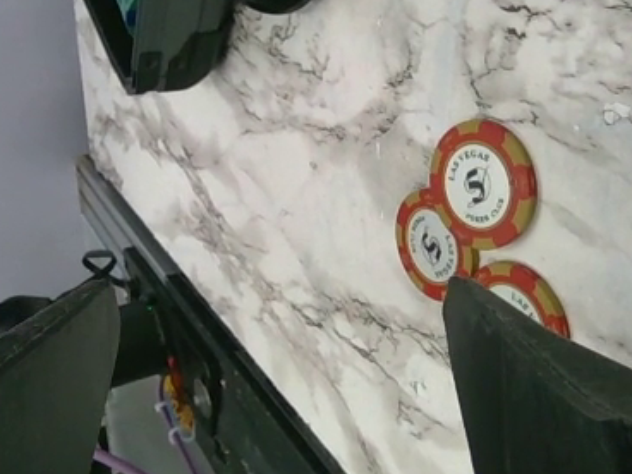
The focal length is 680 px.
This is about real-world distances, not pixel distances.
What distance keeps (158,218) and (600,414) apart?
0.48 meters

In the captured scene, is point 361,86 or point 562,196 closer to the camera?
point 562,196

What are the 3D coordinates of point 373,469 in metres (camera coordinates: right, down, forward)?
(0.026, 0.107, 0.315)

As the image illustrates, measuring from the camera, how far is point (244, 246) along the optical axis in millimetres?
388

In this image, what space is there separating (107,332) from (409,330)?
14.8 centimetres

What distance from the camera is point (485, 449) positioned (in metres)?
0.12

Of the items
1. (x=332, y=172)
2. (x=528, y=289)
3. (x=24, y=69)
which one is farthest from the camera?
(x=24, y=69)

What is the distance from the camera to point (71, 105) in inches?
28.48

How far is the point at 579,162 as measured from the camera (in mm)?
177

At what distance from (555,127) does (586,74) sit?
0.02 meters

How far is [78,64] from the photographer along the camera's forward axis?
0.70m

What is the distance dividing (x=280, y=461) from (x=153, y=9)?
268mm

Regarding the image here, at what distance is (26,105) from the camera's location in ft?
2.30

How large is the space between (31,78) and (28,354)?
0.67m

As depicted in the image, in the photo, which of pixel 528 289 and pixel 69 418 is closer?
pixel 69 418

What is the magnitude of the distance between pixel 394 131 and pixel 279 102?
0.09m

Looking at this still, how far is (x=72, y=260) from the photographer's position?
0.81 m

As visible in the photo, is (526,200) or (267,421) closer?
(526,200)

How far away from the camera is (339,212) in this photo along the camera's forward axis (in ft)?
0.95

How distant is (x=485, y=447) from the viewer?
11.9 centimetres

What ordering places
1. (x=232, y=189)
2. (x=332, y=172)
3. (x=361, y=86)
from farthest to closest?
(x=232, y=189) > (x=332, y=172) > (x=361, y=86)

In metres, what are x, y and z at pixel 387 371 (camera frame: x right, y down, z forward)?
(0.030, 0.056, 0.285)

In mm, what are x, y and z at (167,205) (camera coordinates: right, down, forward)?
(-111, -24, 502)
